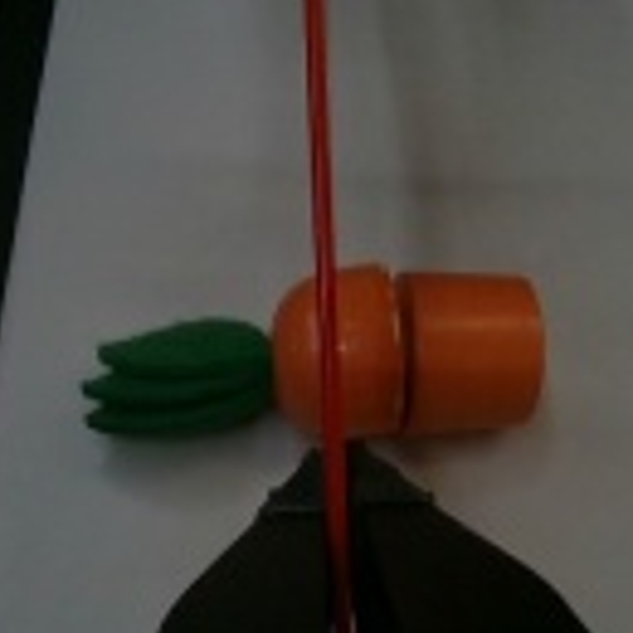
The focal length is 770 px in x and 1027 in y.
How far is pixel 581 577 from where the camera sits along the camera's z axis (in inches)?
9.77

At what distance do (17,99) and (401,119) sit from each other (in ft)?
0.543

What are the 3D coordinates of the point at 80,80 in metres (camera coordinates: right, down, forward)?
(-0.102, -0.076, 0.329)

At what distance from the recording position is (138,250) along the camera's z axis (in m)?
0.292

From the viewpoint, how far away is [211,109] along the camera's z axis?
12.97 inches

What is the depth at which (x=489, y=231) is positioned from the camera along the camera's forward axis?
31.4 cm

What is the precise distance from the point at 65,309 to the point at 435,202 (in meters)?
0.151

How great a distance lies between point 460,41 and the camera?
36.4 centimetres

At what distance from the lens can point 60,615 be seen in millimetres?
227

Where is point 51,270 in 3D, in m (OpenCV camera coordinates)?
(-0.100, -0.013, 0.284)

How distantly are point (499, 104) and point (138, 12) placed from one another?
0.167 m

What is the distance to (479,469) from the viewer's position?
10.31 inches

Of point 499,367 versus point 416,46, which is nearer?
point 499,367

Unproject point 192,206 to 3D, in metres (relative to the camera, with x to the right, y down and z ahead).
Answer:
(-0.050, -0.033, 0.305)

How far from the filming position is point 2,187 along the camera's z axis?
30.1 cm

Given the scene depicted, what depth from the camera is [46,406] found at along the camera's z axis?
25.8cm

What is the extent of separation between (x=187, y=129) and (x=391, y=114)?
0.089 metres

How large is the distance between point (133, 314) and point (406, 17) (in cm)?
17.6

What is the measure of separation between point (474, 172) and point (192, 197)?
0.390 ft
